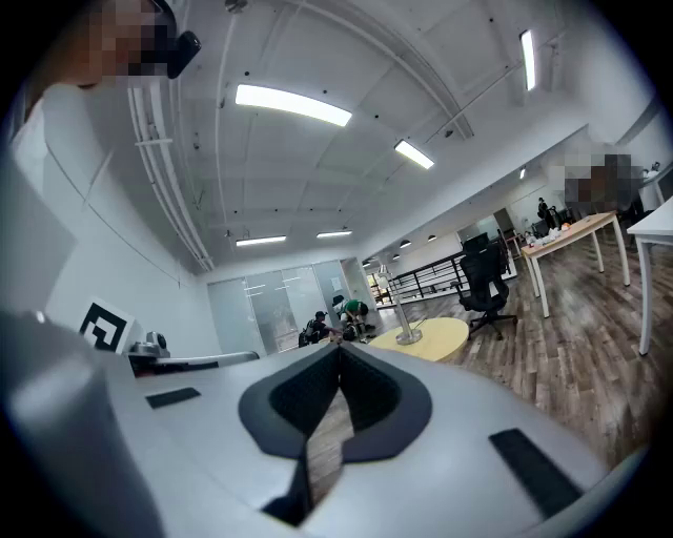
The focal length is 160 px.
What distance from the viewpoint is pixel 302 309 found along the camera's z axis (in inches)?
190.82

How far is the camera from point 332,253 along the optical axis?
6.159 meters

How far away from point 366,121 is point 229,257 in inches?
192.31

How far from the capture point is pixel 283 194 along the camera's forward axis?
375.5 cm

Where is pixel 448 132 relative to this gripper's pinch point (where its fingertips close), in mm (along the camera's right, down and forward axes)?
(1859, -2221, 1744)

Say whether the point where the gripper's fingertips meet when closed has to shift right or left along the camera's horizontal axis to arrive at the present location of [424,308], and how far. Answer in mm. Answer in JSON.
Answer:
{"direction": "right", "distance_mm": 2311}

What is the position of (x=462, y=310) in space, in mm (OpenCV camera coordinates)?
(2388, 909, 2496)

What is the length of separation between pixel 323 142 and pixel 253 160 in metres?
1.382

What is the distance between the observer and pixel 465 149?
2.725m

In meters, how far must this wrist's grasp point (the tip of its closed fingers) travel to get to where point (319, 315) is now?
3.900

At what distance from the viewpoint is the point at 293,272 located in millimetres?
5139

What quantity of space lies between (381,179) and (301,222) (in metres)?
2.854

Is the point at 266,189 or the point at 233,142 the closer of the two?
the point at 233,142

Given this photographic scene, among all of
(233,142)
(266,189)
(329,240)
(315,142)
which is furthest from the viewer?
(329,240)

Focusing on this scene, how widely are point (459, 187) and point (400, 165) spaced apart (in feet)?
5.343

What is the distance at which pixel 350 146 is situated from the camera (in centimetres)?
287.3

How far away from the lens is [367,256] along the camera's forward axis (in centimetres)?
636.8

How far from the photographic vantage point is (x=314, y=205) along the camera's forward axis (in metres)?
4.628

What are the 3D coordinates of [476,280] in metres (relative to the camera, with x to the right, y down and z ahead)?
(1.519, 0.185, 1.387)

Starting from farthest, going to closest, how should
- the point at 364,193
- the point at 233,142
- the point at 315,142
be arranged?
1. the point at 364,193
2. the point at 315,142
3. the point at 233,142

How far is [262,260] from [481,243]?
5.168 m

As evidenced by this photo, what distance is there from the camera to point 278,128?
209.1 centimetres

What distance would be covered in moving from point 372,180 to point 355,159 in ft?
3.528

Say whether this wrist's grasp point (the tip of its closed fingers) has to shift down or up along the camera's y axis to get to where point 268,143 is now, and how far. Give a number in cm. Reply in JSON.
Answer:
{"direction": "up", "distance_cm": 219.4}

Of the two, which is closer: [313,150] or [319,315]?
[313,150]

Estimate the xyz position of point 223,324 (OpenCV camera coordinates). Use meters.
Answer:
(-3.091, 1.668, 3.610)
